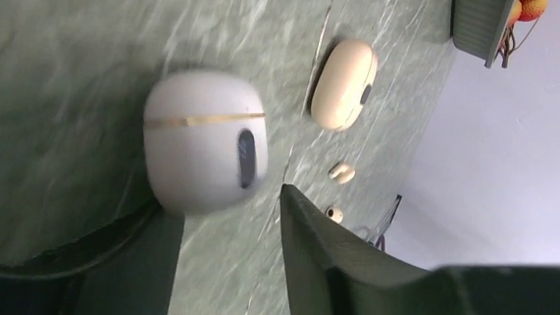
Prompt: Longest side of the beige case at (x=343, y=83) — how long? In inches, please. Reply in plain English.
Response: Along its longest axis, the beige case at (x=343, y=83) measures 2.0 inches.

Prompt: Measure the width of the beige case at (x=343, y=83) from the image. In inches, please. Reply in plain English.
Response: From the image, the width of the beige case at (x=343, y=83) is estimated at 1.1 inches.

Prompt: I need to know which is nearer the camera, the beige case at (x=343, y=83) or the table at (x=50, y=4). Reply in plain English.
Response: Looking at the beige case at (x=343, y=83) and the table at (x=50, y=4), the camera sits closer to the table.

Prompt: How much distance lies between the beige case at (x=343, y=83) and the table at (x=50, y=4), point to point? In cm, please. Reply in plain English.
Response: The estimated distance from the table at (x=50, y=4) to the beige case at (x=343, y=83) is 15.4 centimetres.

